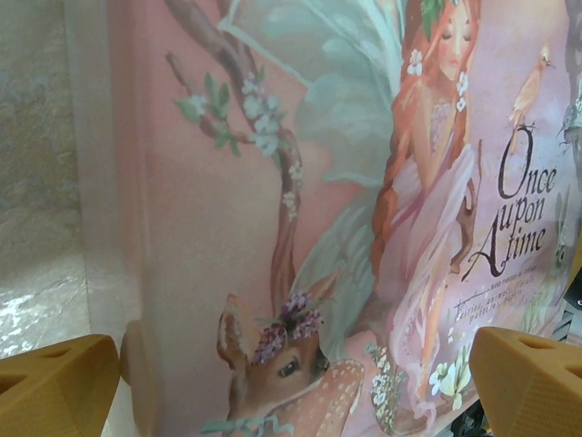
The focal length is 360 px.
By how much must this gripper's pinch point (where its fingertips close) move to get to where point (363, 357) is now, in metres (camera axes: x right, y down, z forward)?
(0.021, 0.007, 0.008)

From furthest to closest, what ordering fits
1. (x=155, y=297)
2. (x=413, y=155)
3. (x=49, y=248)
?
1. (x=49, y=248)
2. (x=413, y=155)
3. (x=155, y=297)

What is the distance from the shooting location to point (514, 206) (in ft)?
0.463

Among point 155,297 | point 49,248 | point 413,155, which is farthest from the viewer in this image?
point 49,248

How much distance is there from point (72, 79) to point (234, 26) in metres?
0.076

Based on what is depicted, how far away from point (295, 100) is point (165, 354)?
56mm

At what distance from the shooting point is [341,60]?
7.6 centimetres

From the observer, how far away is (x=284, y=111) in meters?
0.074

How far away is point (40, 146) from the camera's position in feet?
0.365

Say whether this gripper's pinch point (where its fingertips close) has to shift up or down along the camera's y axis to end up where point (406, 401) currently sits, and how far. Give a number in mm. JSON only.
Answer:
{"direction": "down", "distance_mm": 31}

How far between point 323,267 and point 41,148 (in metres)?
0.097

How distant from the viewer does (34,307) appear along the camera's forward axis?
0.121 meters

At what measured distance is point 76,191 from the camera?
12.0 cm

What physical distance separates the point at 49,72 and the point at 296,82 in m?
0.085

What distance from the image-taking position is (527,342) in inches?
3.15

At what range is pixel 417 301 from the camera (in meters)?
0.112

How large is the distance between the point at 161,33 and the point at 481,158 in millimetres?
104

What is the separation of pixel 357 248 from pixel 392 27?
53 mm

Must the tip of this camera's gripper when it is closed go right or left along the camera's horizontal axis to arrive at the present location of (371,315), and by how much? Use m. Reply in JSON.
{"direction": "right", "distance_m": 0.023}

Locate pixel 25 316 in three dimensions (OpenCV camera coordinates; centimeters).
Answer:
(-8.9, 3.4, 12.0)

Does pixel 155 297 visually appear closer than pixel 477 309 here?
Yes

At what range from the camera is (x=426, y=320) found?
0.118m

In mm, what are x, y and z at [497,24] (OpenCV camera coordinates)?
(64, -58, 106)

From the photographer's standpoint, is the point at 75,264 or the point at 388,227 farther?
the point at 75,264

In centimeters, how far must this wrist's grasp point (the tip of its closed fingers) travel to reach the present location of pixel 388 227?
4.1

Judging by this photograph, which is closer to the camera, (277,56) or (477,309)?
(277,56)

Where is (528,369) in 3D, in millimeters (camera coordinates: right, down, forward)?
(50, 31, 72)
